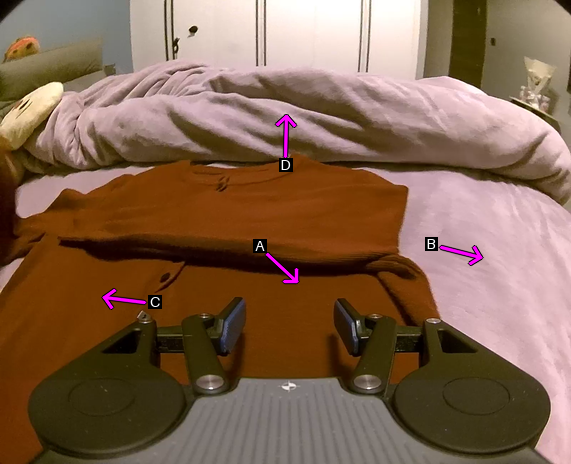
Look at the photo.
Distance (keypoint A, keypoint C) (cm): 17.3
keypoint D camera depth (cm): 40.8
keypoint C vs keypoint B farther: keypoint B
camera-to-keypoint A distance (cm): 21.4
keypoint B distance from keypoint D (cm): 35.3
